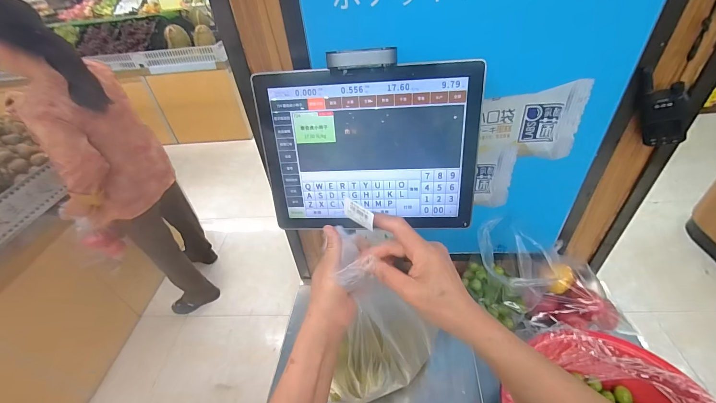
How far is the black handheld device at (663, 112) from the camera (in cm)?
51.6
